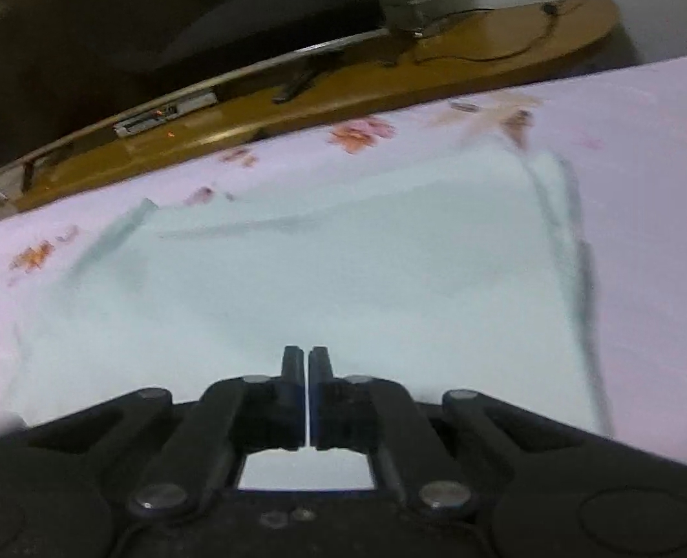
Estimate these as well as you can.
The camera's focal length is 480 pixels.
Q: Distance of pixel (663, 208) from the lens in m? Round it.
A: Approx. 0.25 m
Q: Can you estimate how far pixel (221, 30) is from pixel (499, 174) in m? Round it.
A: Approx. 0.73 m
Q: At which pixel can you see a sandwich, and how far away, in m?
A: No sandwich in this image
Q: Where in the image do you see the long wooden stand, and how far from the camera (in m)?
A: (479, 64), 0.72 m
